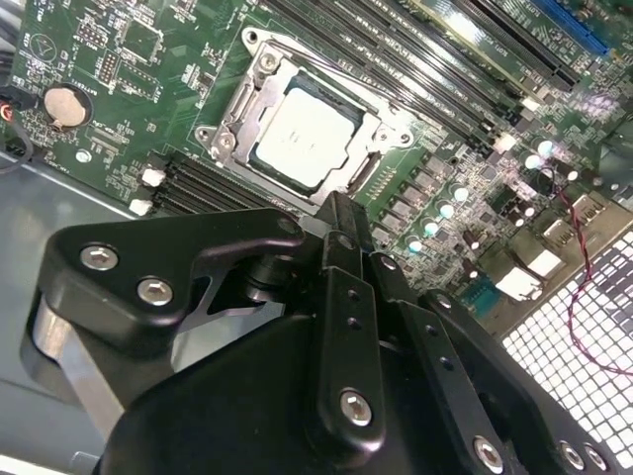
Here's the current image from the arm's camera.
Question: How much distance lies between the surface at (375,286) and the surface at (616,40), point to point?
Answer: 18.5 centimeters or so.

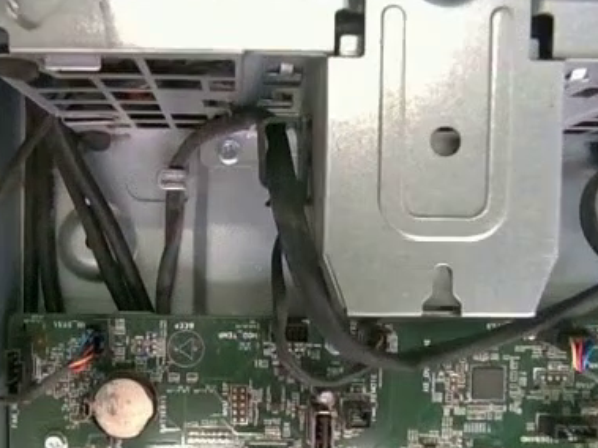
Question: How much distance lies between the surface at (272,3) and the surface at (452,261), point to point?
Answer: 6.4 centimeters or so.

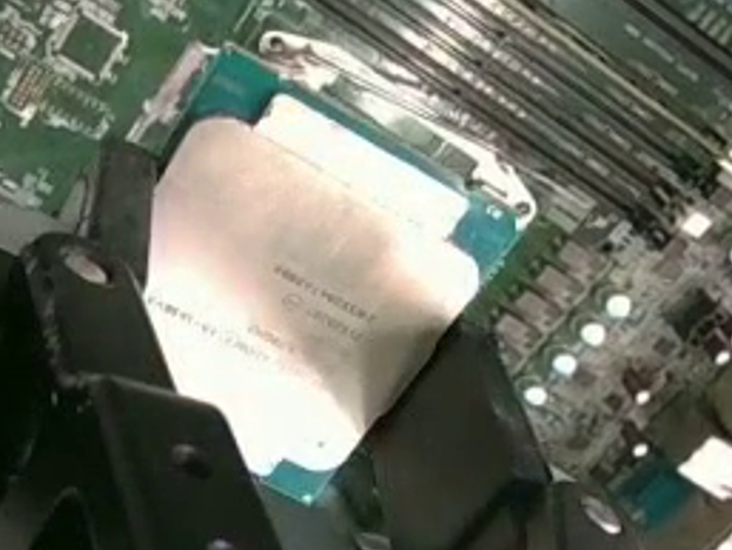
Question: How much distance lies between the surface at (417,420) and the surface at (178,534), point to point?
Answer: 7.5 centimeters or so.

